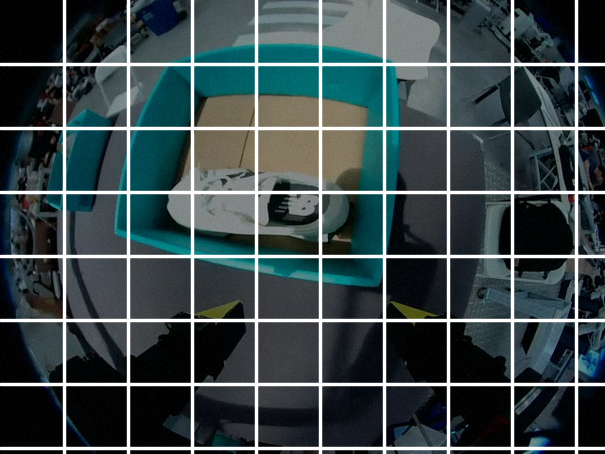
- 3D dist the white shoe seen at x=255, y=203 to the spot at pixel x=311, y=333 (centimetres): 26
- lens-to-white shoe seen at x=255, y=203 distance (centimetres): 21
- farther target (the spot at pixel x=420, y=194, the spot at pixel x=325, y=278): spot at pixel x=420, y=194
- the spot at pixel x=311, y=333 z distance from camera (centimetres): 33
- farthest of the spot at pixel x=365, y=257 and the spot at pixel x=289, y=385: spot at pixel x=289, y=385
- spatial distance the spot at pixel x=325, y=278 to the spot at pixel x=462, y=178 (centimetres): 38
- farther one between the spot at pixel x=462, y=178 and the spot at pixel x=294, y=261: spot at pixel x=462, y=178
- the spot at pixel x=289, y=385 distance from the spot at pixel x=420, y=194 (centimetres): 47
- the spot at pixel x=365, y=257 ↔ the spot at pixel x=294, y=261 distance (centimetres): 9
